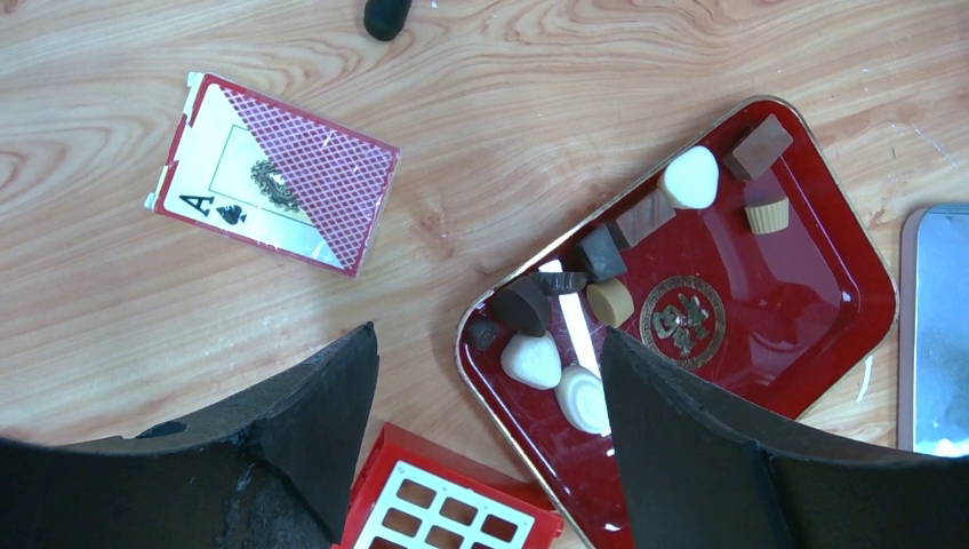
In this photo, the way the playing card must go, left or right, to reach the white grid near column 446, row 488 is right.
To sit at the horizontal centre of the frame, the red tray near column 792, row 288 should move left.
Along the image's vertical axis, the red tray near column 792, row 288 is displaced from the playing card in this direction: down.
